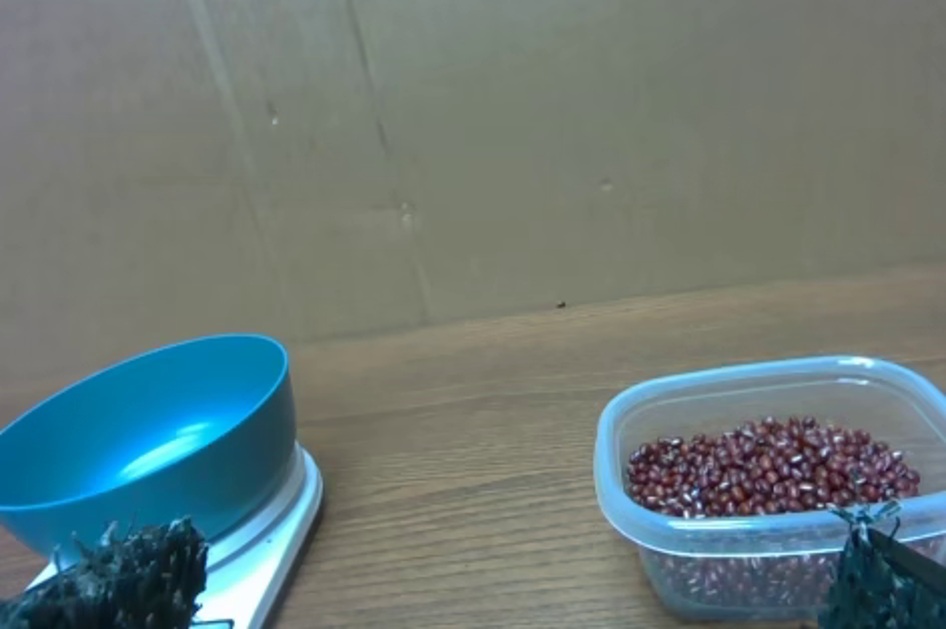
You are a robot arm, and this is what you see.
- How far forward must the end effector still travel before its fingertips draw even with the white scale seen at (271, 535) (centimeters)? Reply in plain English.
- Along the tool axis, the white scale seen at (271, 535) sits beyond the tool tip by 21.0 cm.
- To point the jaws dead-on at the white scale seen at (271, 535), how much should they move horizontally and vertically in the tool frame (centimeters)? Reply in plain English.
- In the tool frame, pointing the fingers straight at the white scale seen at (271, 535) calls for a shift of 14.4 cm left and 19.1 cm down.
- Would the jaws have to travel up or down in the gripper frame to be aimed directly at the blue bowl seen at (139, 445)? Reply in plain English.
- In the gripper's frame, pointing straight at the blue bowl seen at (139, 445) requires the gripper to move down.
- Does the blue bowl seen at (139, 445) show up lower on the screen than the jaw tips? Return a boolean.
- False.
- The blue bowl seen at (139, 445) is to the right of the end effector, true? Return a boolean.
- false
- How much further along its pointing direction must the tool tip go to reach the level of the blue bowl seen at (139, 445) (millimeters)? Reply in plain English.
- Along the gripper's pointing direction, the blue bowl seen at (139, 445) lies ahead of the fingertips by 281 mm.
